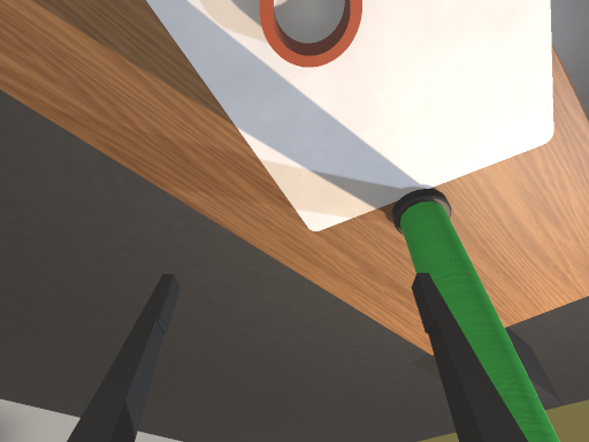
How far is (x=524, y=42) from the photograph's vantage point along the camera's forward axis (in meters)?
0.38

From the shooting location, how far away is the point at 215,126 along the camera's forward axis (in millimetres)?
450

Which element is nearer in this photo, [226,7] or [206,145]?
[226,7]

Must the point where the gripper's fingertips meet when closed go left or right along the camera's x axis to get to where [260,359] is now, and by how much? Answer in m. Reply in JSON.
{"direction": "left", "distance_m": 0.278}

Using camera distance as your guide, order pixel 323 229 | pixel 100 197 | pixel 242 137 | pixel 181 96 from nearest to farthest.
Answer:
pixel 181 96, pixel 242 137, pixel 323 229, pixel 100 197

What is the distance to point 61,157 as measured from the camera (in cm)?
144.5

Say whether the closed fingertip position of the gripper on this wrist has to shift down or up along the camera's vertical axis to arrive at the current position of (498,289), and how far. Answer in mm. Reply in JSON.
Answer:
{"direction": "down", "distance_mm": 118}

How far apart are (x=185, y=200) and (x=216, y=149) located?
114 mm

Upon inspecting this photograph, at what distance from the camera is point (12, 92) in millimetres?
419

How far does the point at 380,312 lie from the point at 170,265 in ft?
4.88

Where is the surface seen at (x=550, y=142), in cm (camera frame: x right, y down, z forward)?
(35.9, -11.0, 46.6)

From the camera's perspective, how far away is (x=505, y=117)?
17.35 inches

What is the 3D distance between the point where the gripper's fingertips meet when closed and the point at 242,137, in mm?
357

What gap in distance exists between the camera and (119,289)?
6.837 feet

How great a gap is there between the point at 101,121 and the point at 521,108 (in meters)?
0.55

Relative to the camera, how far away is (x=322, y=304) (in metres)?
2.20

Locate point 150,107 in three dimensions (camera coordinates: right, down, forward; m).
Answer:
(-0.188, -0.147, 0.433)

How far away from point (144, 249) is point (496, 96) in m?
1.81

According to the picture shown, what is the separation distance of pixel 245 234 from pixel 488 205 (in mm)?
408

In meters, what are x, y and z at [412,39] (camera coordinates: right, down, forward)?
(0.134, -0.206, 0.378)

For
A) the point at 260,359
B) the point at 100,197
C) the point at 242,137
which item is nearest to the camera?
the point at 242,137

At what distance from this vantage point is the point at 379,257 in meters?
0.63

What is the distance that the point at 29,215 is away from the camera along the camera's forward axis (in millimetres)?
1672

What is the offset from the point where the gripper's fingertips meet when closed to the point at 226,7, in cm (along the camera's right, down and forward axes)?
(-7.4, -25.4, 21.5)

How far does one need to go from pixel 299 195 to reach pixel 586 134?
16.03 inches
